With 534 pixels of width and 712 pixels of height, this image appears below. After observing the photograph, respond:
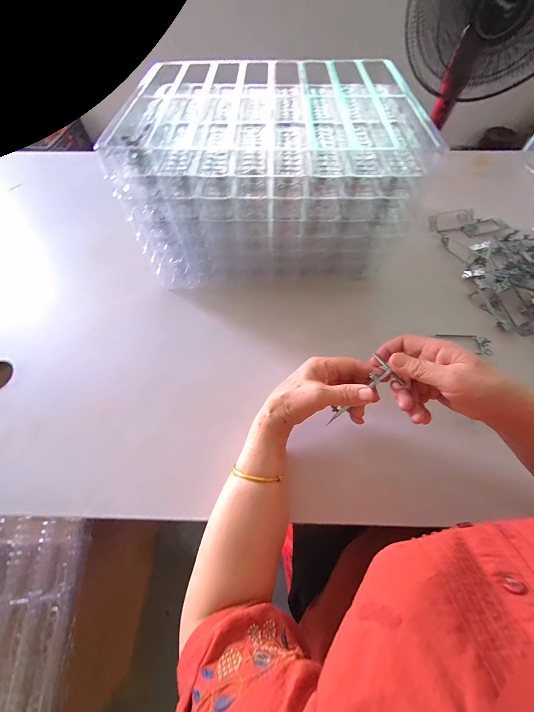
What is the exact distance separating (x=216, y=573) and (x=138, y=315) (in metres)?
0.438

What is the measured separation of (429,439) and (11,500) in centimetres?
57.4

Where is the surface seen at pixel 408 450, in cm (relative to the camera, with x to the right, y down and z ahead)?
(20.8, 13.9, 38.5)

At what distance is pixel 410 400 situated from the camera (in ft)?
0.965

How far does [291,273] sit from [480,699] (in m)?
0.492

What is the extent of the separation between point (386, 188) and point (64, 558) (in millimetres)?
841

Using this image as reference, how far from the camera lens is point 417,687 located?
0.147 m

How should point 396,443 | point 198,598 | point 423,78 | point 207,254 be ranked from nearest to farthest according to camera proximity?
point 198,598
point 396,443
point 207,254
point 423,78

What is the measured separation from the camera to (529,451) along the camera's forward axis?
0.944 ft

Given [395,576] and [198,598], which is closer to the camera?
[395,576]

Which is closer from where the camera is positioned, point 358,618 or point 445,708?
point 445,708

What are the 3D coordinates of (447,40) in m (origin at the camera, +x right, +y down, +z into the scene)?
(0.507, -0.885, 0.734)

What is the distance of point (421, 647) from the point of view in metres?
0.162

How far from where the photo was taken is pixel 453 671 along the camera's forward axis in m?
0.152

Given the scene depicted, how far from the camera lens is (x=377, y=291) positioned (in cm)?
48.5

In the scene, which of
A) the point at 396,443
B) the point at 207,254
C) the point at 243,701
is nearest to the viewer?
the point at 243,701

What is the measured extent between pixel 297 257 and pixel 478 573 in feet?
1.455

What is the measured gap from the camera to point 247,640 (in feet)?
0.728

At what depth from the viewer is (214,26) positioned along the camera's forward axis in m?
1.583

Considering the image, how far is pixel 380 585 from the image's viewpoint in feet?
0.680

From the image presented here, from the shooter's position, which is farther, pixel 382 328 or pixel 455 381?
pixel 382 328

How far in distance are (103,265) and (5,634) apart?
0.669 m

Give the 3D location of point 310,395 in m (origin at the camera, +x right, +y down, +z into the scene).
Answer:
(0.050, 0.045, 0.299)
